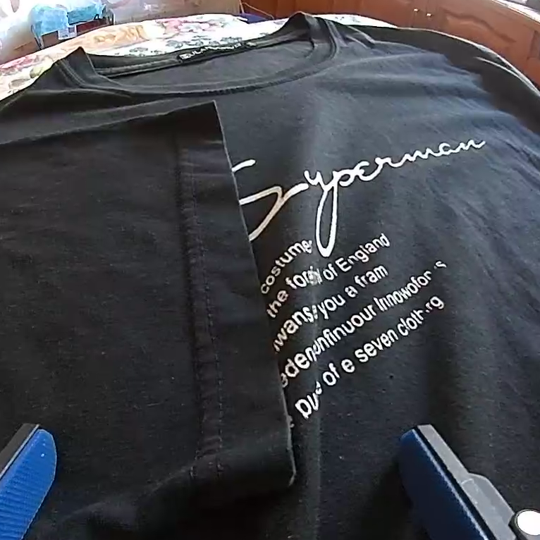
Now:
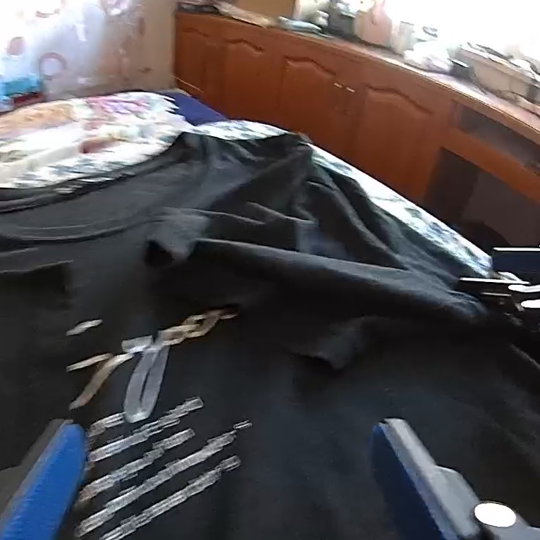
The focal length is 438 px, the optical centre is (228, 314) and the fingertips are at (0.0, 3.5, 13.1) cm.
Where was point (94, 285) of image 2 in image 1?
[240, 131]
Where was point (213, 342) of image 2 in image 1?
[388, 184]
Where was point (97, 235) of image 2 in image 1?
[235, 89]
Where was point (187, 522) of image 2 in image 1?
[403, 365]
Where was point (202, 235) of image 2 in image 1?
[357, 90]
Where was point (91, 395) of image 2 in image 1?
[269, 225]
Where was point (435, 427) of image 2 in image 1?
out of view
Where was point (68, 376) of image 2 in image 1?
[239, 208]
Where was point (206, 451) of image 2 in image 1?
[405, 291]
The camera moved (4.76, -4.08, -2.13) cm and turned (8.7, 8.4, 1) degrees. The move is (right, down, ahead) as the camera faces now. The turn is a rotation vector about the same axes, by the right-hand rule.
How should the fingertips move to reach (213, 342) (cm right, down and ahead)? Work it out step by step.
Same point in image 1: (388, 184)
Lens distortion: too large to triangulate
Estimated depth ≈ 20.5 cm
Right of the camera = (x - centre x) * depth / focal length = (213 - 228) * 20.5 / 438 = -0.7 cm
Down from the camera = (y - centre y) * depth / focal length = (342 - 314) * 20.5 / 438 = 1.3 cm
From the fingertips = (right, down, depth) - fingertips = (-0.7, 1.3, 20.5) - (0.0, 3.5, 13.1) = (-0.7, -2.2, 7.4) cm
If I closed now, would that point be between the fingertips? no
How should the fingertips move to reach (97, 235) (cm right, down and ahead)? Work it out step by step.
Same point in image 1: (235, 89)
Lens distortion: too large to triangulate
Estimated depth ≈ 25.5 cm
Right of the camera ≈ -7.9 cm
Down from the camera ≈ -4.8 cm
From the fingertips = (right, down, depth) - fingertips = (-7.9, -4.8, 25.5) - (0.0, 3.5, 13.1) = (-7.9, -8.3, 12.4) cm
If I closed now, would that point be between the fingertips? no
